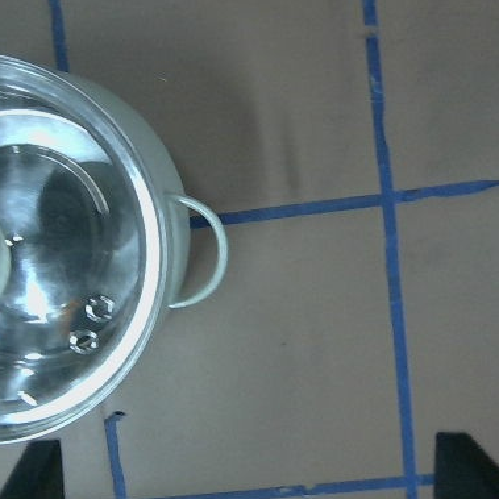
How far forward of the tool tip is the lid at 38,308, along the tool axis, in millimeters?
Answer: 307 mm.
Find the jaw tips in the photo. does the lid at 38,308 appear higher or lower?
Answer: Higher.
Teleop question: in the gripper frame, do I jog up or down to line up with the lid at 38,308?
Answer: Down.
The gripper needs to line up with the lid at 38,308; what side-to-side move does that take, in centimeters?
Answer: Left: 13.6 cm.
